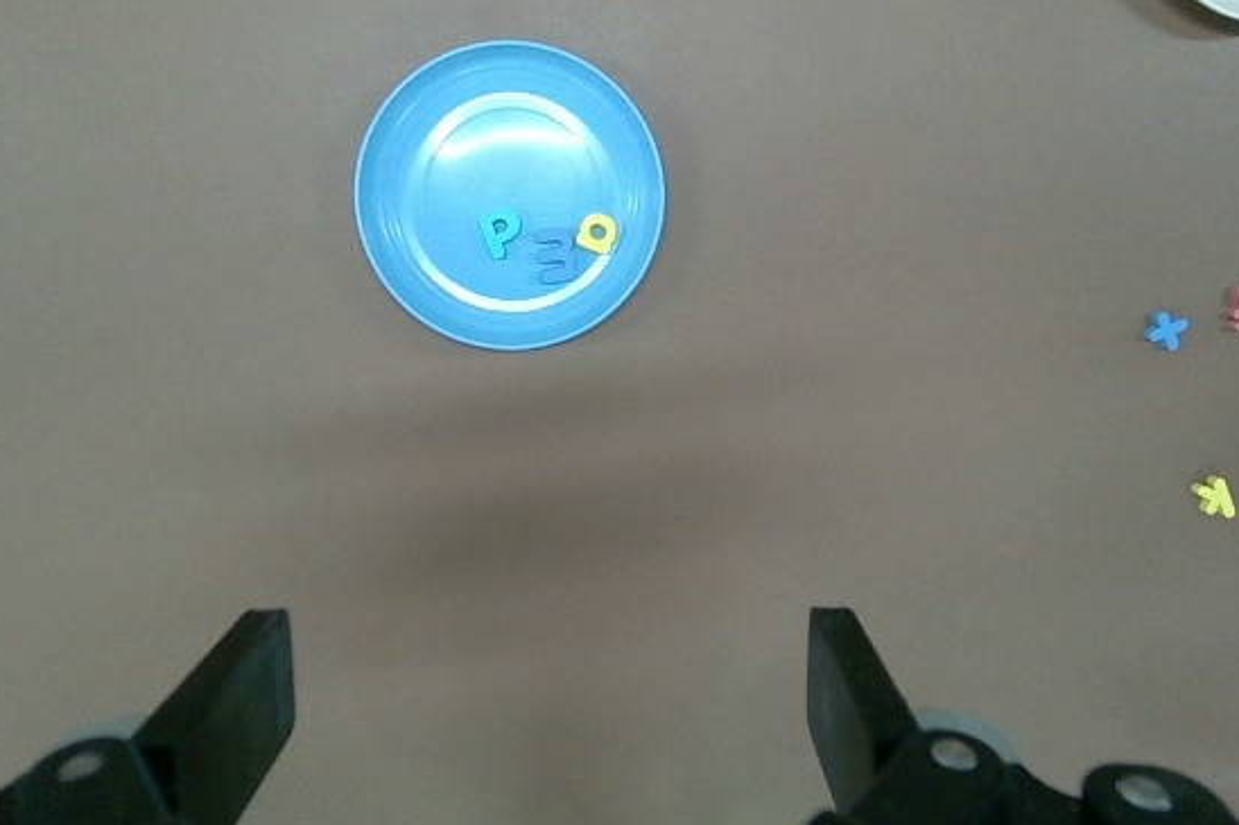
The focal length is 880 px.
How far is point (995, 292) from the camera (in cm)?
61.8
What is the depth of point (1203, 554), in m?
0.655
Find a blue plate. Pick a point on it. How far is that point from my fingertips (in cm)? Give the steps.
Where the fingertips would meet: at (553, 628), depth ≈ 16.4 cm
Blue plate: at (446, 186), depth ≈ 57.6 cm
Forward = object depth - fingertip depth = 57.6 - 16.4 = 41.2 cm
Right of the fingertips ≈ -9.6 cm
Down from the fingertips ≈ -13.5 cm
Distance = sqrt(forward^2 + right^2 + down^2) = sqrt(41.2^2 + (-9.6)^2 + (-13.5)^2) = 44.4 cm
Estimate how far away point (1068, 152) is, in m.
0.610
